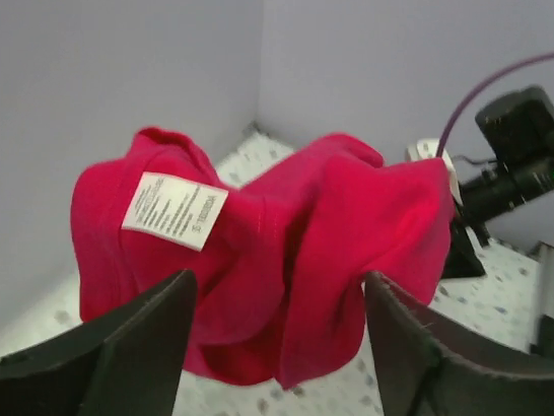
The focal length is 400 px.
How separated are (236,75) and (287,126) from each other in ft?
0.659

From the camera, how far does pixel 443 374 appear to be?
0.220 feet

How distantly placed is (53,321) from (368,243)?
0.651 m

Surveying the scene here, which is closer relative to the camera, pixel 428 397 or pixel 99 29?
pixel 428 397

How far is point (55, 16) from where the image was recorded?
1.585 ft

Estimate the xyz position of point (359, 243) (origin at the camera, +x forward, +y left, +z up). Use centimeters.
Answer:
(16.4, -3.5, -1.5)

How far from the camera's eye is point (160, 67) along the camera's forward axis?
2.175ft

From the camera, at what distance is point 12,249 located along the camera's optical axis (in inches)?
21.94

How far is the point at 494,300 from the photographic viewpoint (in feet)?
2.369

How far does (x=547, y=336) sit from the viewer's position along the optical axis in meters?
0.627

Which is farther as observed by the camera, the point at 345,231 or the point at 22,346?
the point at 22,346

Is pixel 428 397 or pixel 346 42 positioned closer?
pixel 428 397

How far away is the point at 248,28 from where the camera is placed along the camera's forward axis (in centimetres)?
82.9

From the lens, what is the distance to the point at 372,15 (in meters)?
0.747

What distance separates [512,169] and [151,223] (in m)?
0.405

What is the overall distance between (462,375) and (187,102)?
2.483ft

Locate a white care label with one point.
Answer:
[174,210]

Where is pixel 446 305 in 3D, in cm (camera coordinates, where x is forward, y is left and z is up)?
(70.8, -31.4, -18.1)
